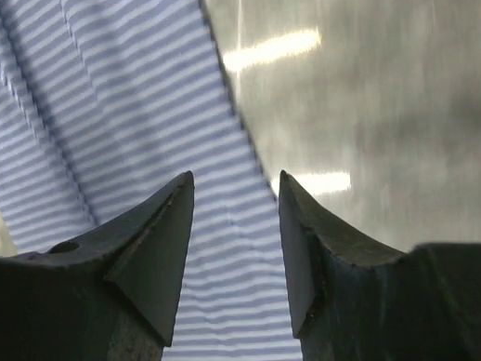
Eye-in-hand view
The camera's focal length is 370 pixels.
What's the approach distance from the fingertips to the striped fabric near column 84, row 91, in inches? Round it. About 4 in, forward only.
